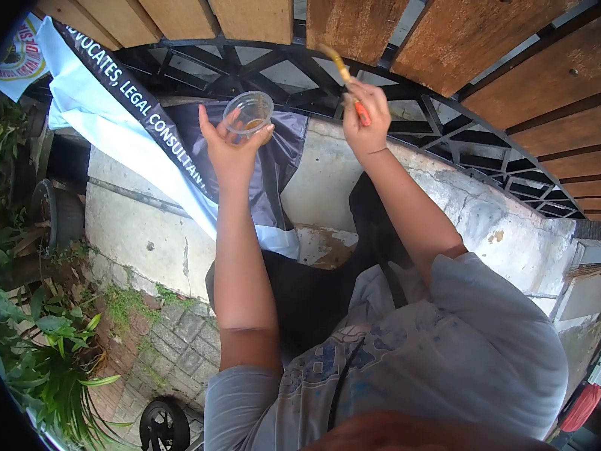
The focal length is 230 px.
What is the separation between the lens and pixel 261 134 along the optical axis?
14.26 inches

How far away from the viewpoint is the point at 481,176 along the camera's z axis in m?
0.668

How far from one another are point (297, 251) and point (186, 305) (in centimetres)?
56.3

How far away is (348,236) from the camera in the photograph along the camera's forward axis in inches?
31.95

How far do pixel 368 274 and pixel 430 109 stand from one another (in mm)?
425

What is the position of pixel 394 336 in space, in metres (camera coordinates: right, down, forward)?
(0.112, 0.136, 0.240)

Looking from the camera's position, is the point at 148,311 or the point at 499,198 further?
the point at 148,311

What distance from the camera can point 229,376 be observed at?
0.862 ft

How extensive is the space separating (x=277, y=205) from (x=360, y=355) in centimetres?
57.2

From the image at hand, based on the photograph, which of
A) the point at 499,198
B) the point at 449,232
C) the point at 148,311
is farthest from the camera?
the point at 148,311

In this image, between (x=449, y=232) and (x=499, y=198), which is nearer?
(x=449, y=232)

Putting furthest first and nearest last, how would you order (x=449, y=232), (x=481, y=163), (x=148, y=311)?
(x=148, y=311) > (x=481, y=163) > (x=449, y=232)

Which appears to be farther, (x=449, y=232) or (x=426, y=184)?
(x=426, y=184)

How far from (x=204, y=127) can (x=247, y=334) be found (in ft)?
1.145

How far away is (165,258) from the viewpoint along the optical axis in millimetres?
855

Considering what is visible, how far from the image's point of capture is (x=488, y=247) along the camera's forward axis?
0.811 metres

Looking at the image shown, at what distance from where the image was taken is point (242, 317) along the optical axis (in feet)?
1.158

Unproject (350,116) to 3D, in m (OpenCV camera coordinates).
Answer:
(0.079, -0.176, 0.337)

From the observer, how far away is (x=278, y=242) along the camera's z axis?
80.3 centimetres

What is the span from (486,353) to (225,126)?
478 millimetres

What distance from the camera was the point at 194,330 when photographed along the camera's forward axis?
3.097ft

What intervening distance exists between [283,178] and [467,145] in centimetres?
77.0

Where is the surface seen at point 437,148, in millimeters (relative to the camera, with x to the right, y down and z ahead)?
(497, -281, 702)
